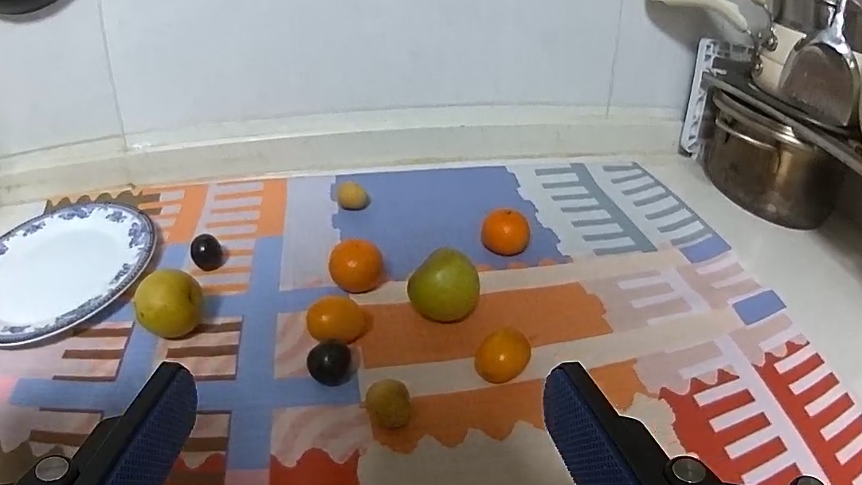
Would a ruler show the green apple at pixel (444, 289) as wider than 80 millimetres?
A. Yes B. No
B
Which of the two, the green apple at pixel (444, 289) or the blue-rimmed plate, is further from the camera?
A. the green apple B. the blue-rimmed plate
B
